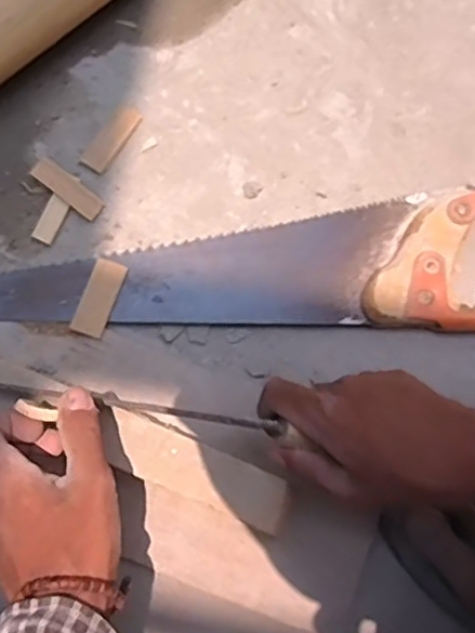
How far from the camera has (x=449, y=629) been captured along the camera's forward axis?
510 mm

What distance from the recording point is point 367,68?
607 millimetres

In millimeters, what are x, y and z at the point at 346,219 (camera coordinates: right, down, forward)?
(86, -79, 567)

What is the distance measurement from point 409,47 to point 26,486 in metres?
0.50

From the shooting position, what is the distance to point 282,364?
538 mm

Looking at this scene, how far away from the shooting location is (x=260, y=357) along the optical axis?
53.6 centimetres

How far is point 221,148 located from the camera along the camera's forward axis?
56.9 centimetres

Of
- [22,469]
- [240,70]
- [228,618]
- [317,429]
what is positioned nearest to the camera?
[22,469]

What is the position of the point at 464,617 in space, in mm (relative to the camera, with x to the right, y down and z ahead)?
(160, 216, 504)

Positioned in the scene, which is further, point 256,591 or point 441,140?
point 441,140

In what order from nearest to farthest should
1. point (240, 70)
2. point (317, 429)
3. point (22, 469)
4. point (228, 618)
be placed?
point (22, 469) → point (317, 429) → point (228, 618) → point (240, 70)

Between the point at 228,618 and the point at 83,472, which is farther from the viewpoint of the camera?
the point at 228,618

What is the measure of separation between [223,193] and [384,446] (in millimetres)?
261

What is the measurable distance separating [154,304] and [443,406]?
224 millimetres

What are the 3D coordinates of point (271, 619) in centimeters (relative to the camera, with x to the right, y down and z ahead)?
(2.2, 22.1, 49.2)

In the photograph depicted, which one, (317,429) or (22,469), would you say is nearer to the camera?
(22,469)

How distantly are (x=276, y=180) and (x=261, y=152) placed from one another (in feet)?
0.09

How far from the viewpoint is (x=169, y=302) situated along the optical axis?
527 mm

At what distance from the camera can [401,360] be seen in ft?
1.80

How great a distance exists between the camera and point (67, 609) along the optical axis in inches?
11.95

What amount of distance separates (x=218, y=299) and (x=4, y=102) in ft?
0.82

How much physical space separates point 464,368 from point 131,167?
314 millimetres

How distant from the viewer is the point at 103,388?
50.6cm
